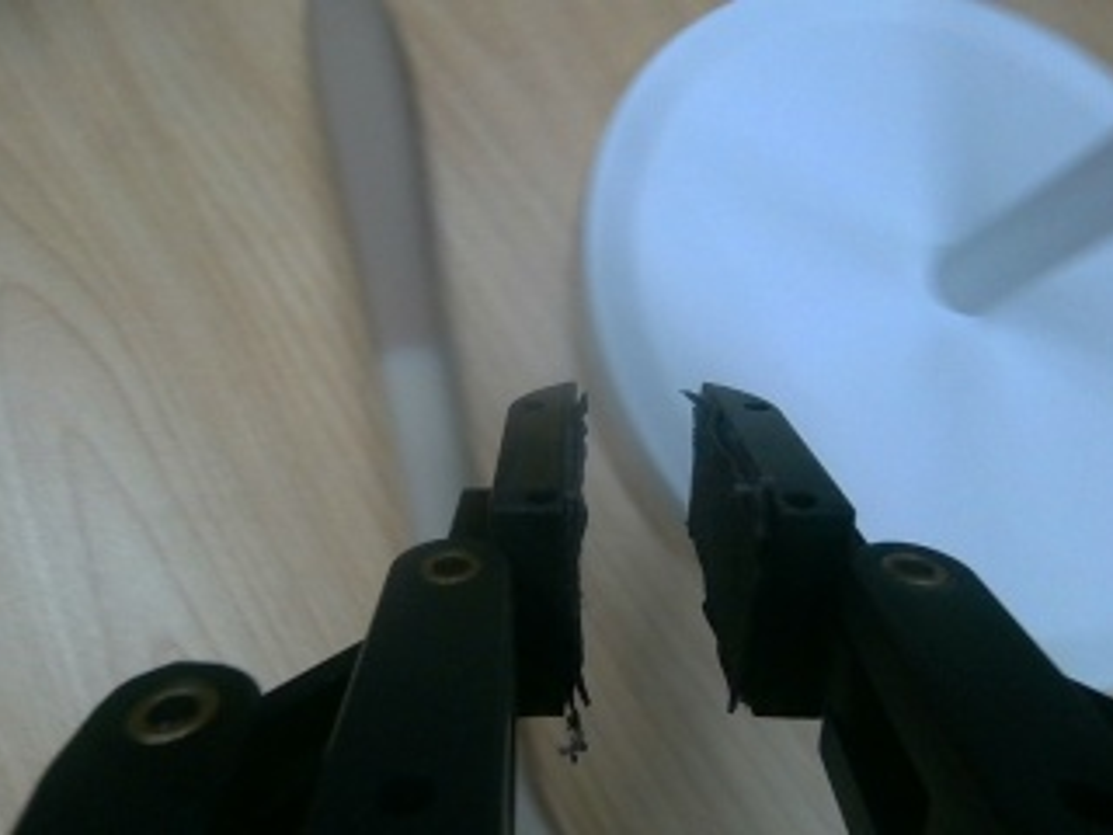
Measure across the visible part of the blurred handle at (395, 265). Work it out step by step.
True span ≈ 2.1 cm
Endpoints: (358, 273), (436, 257)
Apparent span = √((436 − 358)² + (273 − 257)²) = 80 px
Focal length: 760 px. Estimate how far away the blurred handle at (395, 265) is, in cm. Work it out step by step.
Distance from the camera = focal length × true span / apparent span = 760 × 2.1 / 80 = 19.9 cm
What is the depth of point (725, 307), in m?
0.195
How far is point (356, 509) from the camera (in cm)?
17.0
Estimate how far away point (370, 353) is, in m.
0.186
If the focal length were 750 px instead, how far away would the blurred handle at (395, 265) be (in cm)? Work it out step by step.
Distance from the camera = focal length × true span / apparent span = 750 × 2.1 / 80 = 19.7 cm
